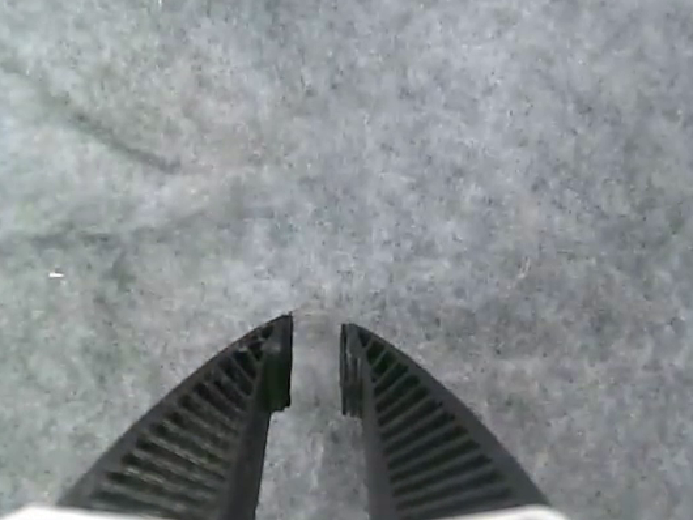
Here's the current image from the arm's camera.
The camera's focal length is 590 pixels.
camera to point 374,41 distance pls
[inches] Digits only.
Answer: 5.6
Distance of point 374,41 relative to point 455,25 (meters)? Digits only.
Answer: 0.021
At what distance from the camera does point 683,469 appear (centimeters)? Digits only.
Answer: 13.7
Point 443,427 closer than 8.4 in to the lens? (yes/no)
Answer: Yes
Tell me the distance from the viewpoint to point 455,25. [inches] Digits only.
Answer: 5.7
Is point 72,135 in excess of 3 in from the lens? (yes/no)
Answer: Yes
